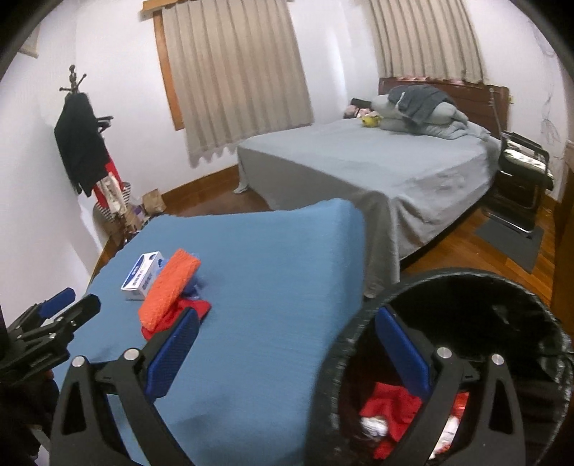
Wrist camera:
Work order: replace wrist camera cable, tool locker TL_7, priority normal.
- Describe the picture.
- A bedroom with a grey-covered bed, curtained windows and a wood floor is seen behind a blue-topped table with a few small items on it and a round black bin holding red and white items, with black robot gripper parts in the foreground.
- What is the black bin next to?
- The black bin is next to a table with a blue surface.
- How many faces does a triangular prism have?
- Five faces
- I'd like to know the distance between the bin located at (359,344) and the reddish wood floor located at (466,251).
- roughly 112.6 cm
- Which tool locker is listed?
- TL_7
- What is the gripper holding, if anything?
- The gripper does not appear to be holding anything.
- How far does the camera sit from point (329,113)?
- It's 264.7 cm away.
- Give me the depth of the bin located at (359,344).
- The depth is 20.0 cm.
